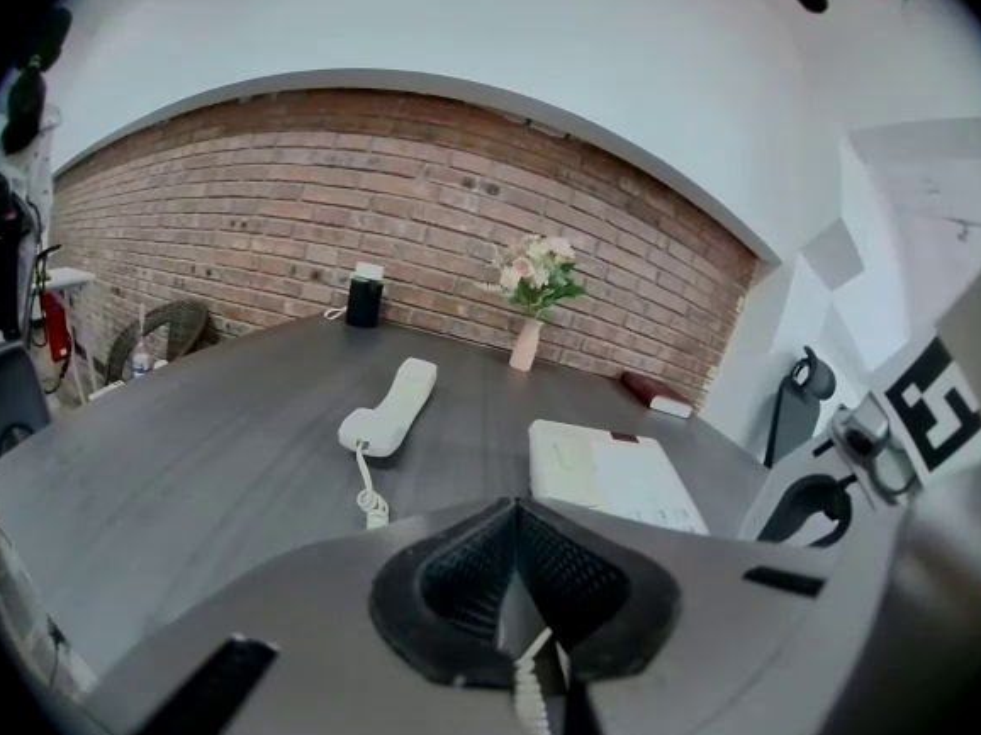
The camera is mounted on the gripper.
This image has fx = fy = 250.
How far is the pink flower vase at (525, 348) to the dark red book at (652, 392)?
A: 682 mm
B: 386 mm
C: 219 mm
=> B: 386 mm
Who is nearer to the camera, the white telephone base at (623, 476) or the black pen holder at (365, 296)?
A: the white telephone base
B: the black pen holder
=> A: the white telephone base
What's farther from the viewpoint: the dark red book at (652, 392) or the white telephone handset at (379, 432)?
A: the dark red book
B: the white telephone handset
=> A: the dark red book
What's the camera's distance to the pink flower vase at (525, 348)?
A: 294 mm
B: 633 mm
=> B: 633 mm
